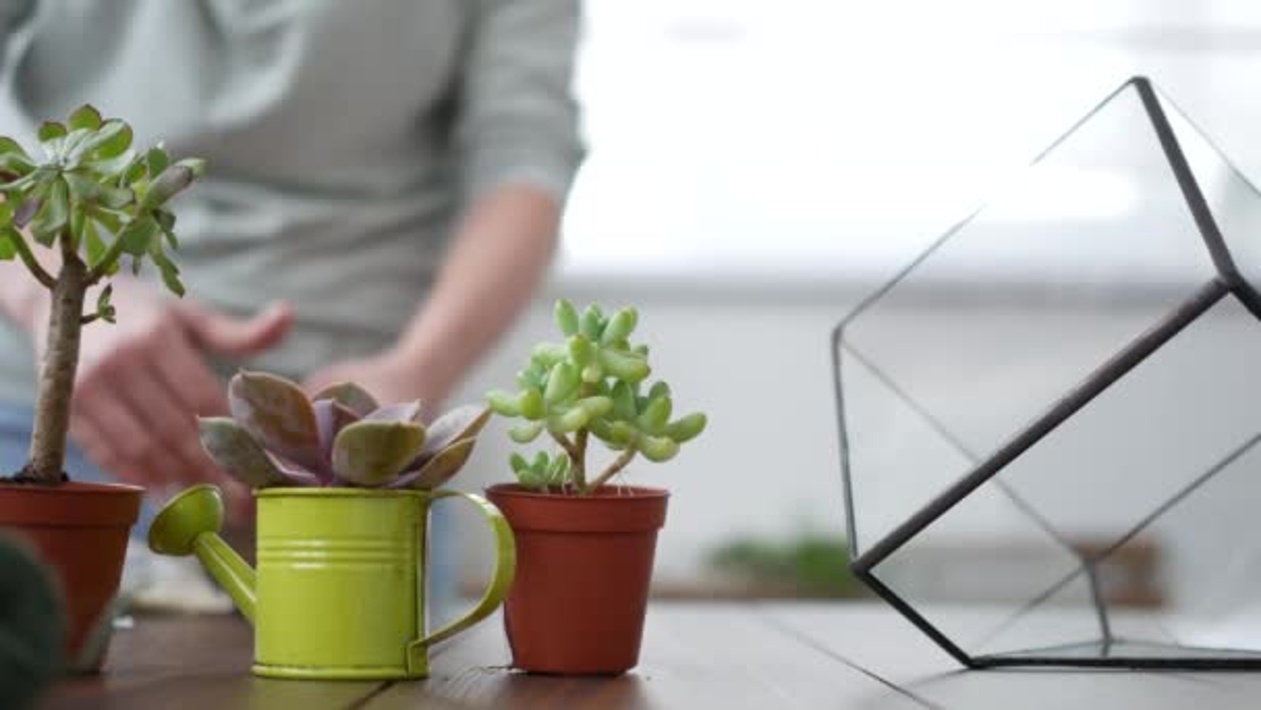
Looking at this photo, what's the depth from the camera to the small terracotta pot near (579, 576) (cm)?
95.5 cm
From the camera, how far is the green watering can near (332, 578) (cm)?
90.5 cm
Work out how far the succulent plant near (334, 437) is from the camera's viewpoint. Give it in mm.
922 mm
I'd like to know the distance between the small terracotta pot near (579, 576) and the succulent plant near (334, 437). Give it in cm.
10.9 cm
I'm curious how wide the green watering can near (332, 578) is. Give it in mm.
69 mm
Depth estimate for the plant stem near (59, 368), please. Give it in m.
0.878 m
